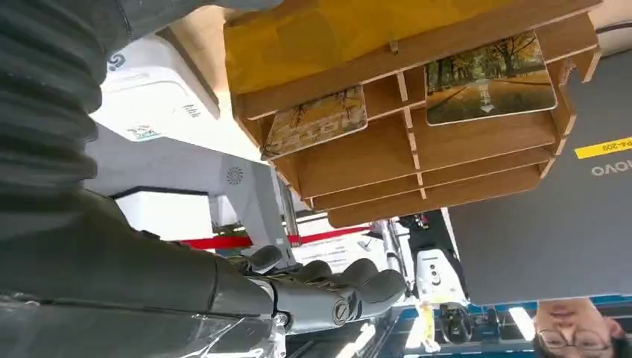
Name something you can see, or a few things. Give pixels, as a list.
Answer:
- rack (418,112)

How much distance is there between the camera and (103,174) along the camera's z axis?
269.6cm

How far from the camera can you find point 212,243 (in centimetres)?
132.0
